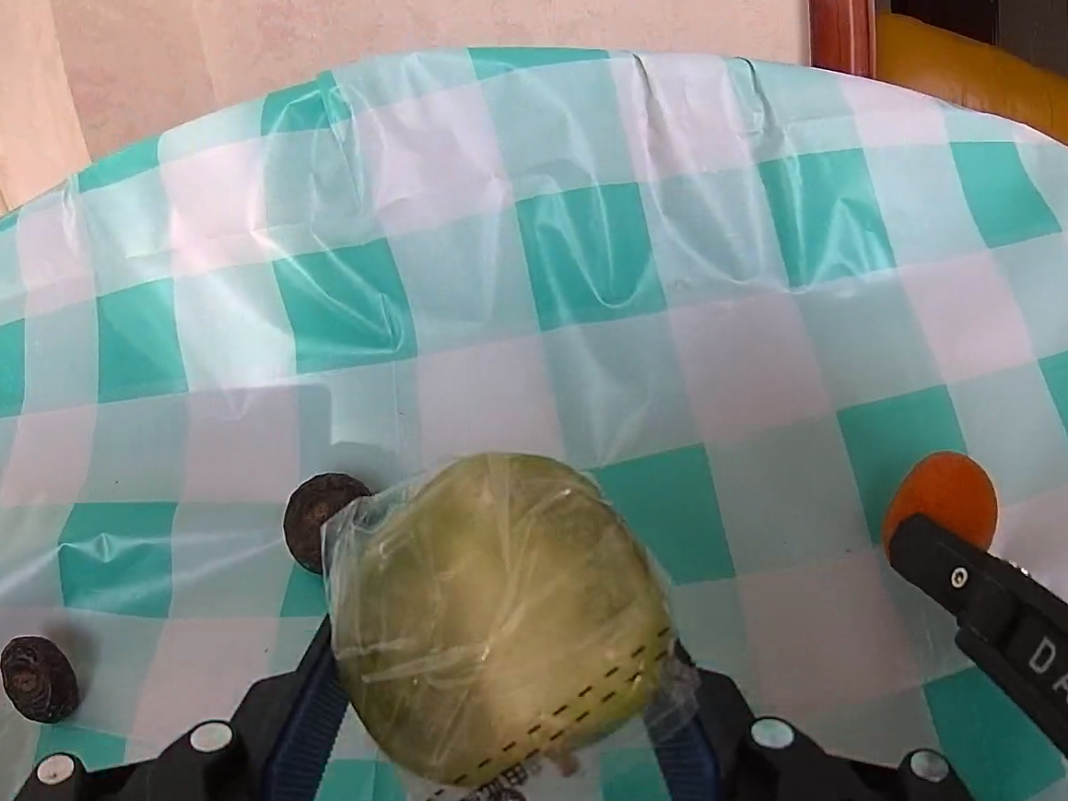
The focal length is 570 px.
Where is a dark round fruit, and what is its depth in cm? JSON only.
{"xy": [320, 496], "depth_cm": 20.7}
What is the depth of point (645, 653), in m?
0.085
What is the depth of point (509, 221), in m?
0.211
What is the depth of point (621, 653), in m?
0.085
